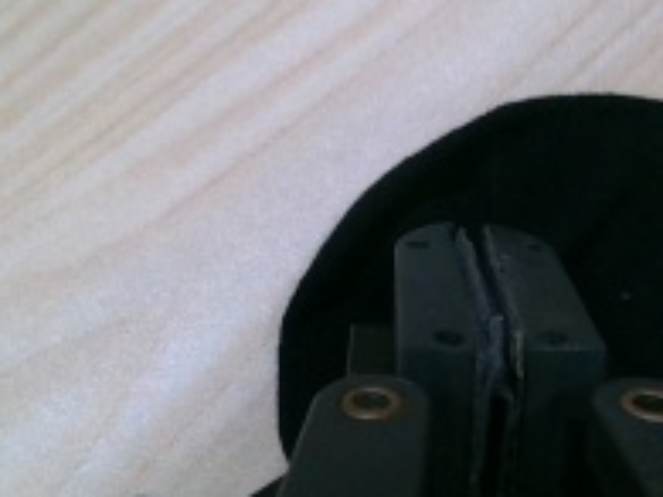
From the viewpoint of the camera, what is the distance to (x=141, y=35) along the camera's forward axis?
0.467ft

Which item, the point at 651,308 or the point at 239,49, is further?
the point at 239,49

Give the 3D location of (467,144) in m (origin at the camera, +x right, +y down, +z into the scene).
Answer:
(0.020, -0.015, 0.105)

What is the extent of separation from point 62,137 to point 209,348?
0.160 feet

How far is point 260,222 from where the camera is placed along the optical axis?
12.7cm

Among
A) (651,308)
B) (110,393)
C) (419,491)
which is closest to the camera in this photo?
(419,491)

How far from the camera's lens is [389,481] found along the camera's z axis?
2.41 inches

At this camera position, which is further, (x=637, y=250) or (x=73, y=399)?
(x=73, y=399)

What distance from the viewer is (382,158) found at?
127 mm

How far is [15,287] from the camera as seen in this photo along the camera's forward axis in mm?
130

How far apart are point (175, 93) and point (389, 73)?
39 mm

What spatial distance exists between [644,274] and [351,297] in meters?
0.04

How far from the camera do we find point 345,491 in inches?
2.38

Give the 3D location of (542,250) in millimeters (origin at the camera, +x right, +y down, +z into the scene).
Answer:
(28, 0, 94)

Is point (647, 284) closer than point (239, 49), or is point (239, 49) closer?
point (647, 284)

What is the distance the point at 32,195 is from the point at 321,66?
5.6cm

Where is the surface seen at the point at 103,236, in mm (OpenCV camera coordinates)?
(-38, -2, 130)

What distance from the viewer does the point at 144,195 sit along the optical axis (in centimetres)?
13.2

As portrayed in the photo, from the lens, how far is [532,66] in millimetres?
128

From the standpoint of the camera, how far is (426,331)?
0.08 meters

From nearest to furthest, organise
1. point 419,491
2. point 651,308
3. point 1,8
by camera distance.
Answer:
point 419,491 → point 651,308 → point 1,8

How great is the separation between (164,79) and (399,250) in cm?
6.5
